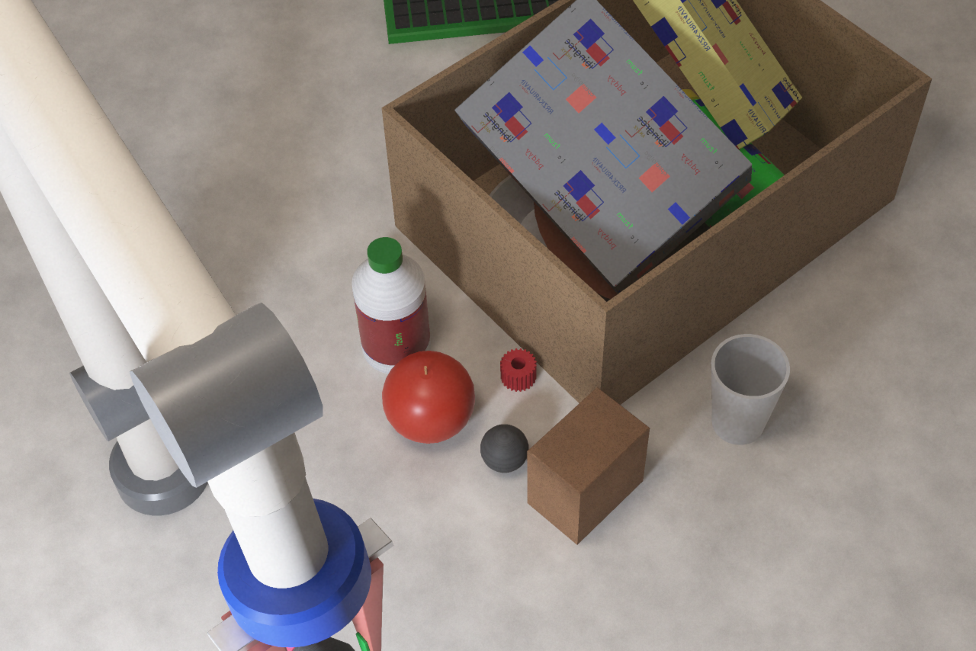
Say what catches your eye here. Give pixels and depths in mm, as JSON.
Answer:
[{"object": "box", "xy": [605, 143], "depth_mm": 1290}, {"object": "ball", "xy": [504, 448], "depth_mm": 1280}]

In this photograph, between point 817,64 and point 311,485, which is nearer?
point 311,485

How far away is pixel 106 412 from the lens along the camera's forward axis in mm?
1162

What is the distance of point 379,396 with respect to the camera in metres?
1.361

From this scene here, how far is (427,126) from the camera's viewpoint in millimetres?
1391

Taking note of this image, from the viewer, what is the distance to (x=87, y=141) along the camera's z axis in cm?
74.8

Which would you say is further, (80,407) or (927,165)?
(927,165)

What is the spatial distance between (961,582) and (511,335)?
454 millimetres

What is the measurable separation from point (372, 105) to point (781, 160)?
431 millimetres

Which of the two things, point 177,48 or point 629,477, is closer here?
point 629,477

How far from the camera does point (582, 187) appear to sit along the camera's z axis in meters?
1.289

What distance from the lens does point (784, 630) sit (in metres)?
1.221

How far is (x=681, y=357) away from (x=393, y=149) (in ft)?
1.080

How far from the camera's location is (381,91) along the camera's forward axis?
5.194 feet

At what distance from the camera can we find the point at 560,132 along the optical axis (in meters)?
1.298

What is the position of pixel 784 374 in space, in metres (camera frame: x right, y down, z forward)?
(0.253, 0.042, 1.264)

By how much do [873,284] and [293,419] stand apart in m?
0.860

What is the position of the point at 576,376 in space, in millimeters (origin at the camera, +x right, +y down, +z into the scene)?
(79, 45, 1322)
